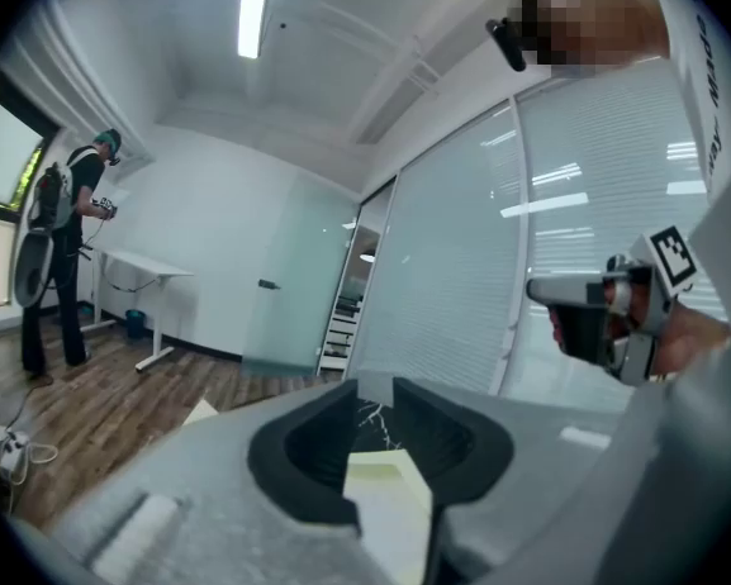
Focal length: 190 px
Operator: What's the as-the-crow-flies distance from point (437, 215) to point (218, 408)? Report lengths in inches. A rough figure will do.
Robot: 77 in.
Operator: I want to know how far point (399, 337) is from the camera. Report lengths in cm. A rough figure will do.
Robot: 102 cm.
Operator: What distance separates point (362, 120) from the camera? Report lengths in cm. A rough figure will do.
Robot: 189 cm.
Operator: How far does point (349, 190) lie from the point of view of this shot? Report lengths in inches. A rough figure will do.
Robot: 88 in.
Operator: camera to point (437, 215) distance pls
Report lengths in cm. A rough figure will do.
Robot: 98 cm.
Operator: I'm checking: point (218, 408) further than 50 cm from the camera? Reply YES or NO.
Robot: YES.
